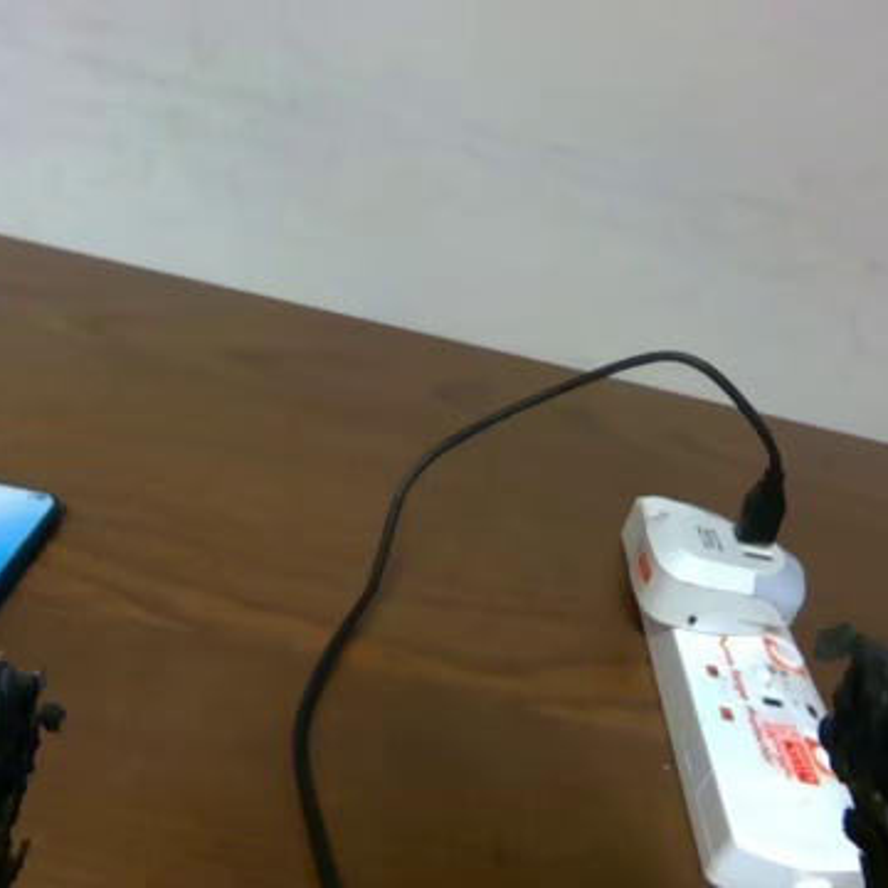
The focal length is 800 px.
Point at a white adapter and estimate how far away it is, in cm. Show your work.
Position in the image: (721, 590)
Endpoints: (663, 710), (811, 680)
Apparent span = √((811 - 663)² + (710 - 680)²) = 151 px
Physical span ≈ 5.9 cm
Depth = focal length × physical span / apparent span = 800 × 5.9 / 151 = 31.3 cm
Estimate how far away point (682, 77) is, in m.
0.507
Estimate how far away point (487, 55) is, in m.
0.510
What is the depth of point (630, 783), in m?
0.292
